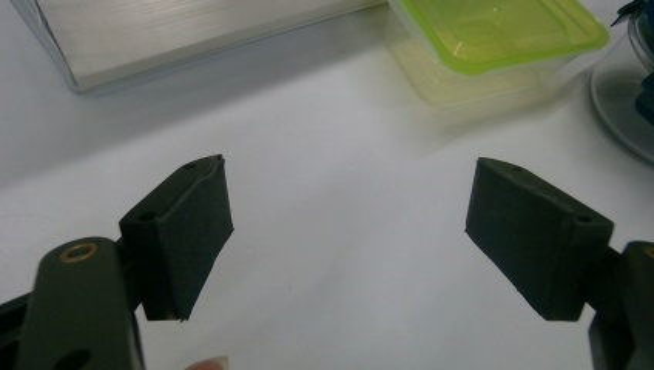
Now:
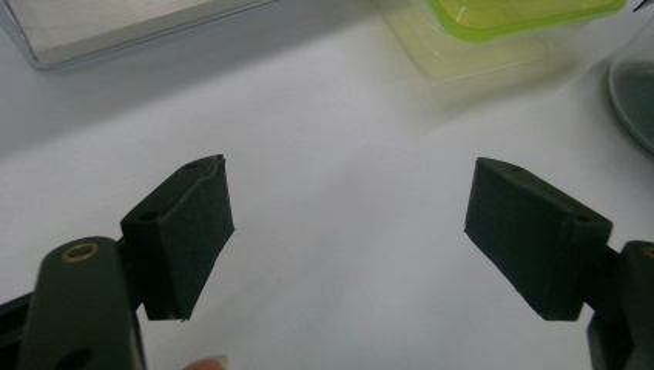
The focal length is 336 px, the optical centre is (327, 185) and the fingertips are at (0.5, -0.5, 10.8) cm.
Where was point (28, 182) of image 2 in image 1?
[64, 195]
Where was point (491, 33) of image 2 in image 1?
[486, 66]
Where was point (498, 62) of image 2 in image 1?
[495, 90]
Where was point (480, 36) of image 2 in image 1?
[475, 69]
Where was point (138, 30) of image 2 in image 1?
[166, 57]
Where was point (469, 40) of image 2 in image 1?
[465, 73]
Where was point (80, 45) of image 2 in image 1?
[115, 71]
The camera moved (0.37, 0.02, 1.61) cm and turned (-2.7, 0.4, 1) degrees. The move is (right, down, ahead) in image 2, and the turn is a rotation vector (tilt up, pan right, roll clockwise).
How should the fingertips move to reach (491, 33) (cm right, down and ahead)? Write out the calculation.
In image 1: (486, 66)
Lens distortion: small
With the camera's turn undone = (486, 66) rotated by (2.7, -0.4, -1) degrees = (484, 45)
Disparity in y = 45 − 33 = 12 px
Pixels from centre = 45 − 185 = -140 px
Depth = (focal length × move down − pixels from centre × move ahead) / disparity = (336 × 0.02 − (-140) × 1.61) / 12 = (6.72 − (-225.4)) / 12 = 232.12 / 12 = 19.3 cm
Right of the camera = (x − centre x) × depth / focal length = (491 − 327) × 19.3 / 336 = 9.4 cm
Down from the camera = (y − centre y) × depth / focal length = (33 − 185) × 19.3 / 336 = -8.7 cm
From the fingertips = (right, down, depth) − fingertips = (9.4, -8.7, 19.3) − (0.5, -0.5, 10.8) = (8.9, -8.2, 8.5) cm
Would the fingertips close on that exact spot? no
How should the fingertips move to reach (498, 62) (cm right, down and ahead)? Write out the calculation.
In image 1: (495, 90)
Lens distortion: small
With the camera's turn undone = (495, 90) rotated by (2.7, -0.4, -1) degrees = (493, 70)
Disparity in y = 70 − 62 = 8 px, too small to triangulate
Depth ≈ 25.7 cm
Right of the camera ≈ 13.3 cm
Down from the camera ≈ -9.5 cm
From the fingertips = (right, down, depth) − fingertips = (13.3, -9.5, 25.7) − (0.5, -0.5, 10.8) = (12.8, -9.0, 14.9) cm
Would the fingertips close on that exact spot? no
